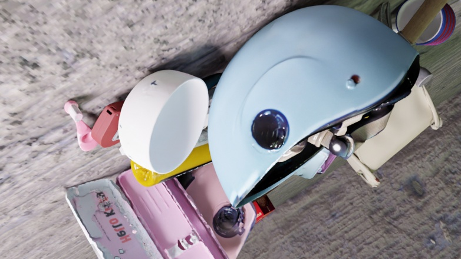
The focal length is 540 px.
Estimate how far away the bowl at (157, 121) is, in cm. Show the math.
Edge pixels: (163, 69), (163, 174)
Actual size across the line of sight: about 10.6 cm
Size in the image = 174 - 69 = 105 px
Depth = focal length * actual size / size in the image = 540 * 10.6 / 105 = 54.5 cm
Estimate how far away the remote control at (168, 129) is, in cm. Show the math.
Edge pixels: (118, 127), (205, 127)
Actual size across the line of sight: about 11.4 cm
Size in the image = 205 - 118 = 87 px
Depth = focal length * actual size / size in the image = 540 * 11.4 / 87 = 70.8 cm
